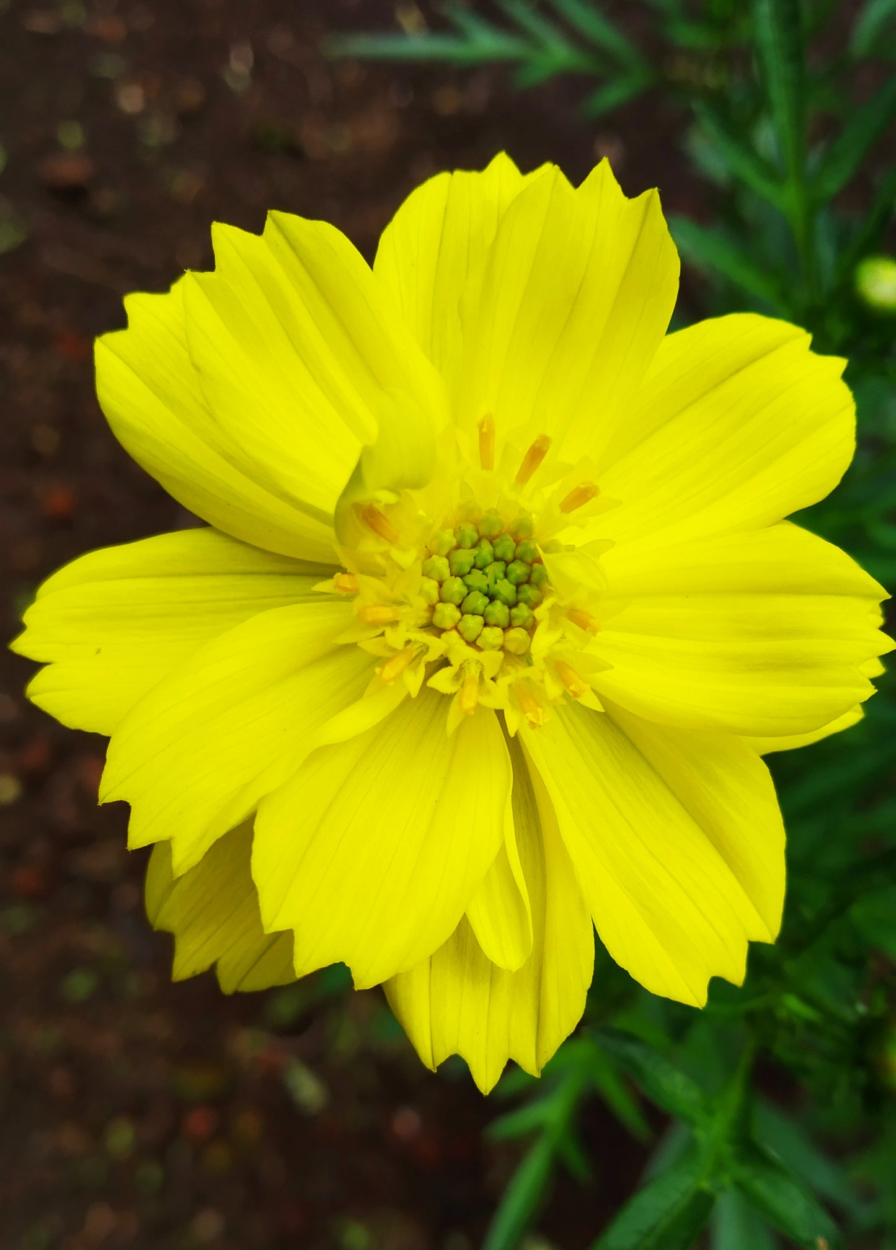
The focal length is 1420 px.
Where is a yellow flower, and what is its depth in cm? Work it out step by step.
Location: (465, 607)
Edges: (434, 1062), (503, 156)
Size in pixels = sqrt((503 - 434)^2 + (1062 - 156)^2) = 909 px
True size: about 6.0 cm
Depth = focal length * true size / size in pixels = 1420 * 6.0 / 909 = 9.4 cm
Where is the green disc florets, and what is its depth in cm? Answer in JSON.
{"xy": [486, 581], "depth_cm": 9.5}
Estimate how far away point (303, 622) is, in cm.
9.4
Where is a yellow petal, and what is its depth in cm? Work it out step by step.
Location: (493, 991)
Edges: (470, 1069), (550, 801)
Size in pixels = sqrt((550 - 470)^2 + (1069 - 801)^2) = 280 px
True size: about 1.9 cm
Depth = focal length * true size / size in pixels = 1420 * 1.9 / 280 = 9.6 cm
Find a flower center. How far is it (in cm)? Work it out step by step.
Location: (479, 582)
Edges: (446, 455), (531, 723)
Size in pixels = sqrt((531 - 446)^2 + (723 - 455)^2) = 281 px
True size: about 1.9 cm
Depth = focal length * true size / size in pixels = 1420 * 1.9 / 281 = 9.6 cm
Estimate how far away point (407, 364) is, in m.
0.092
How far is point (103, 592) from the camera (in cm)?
9.5
